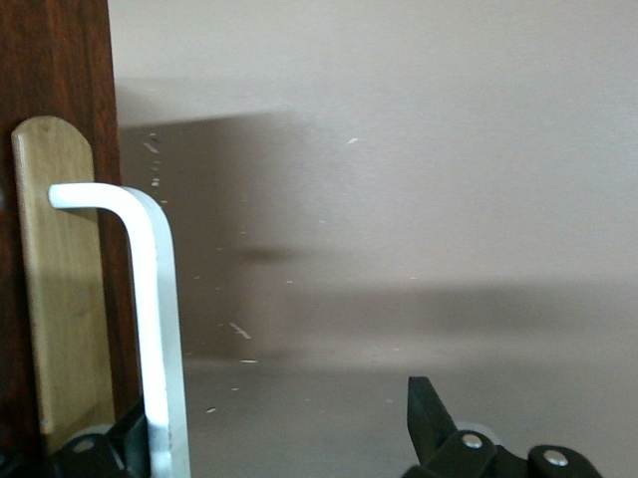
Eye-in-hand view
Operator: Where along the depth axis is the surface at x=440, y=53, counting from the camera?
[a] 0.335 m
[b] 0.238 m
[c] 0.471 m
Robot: [b] 0.238 m
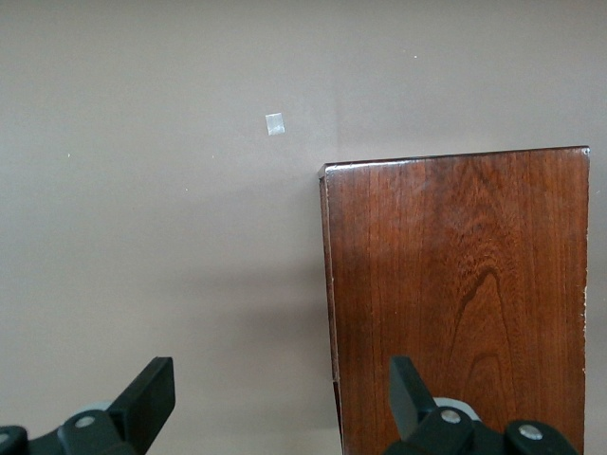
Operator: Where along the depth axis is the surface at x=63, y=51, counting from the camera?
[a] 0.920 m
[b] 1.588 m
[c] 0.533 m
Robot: [c] 0.533 m
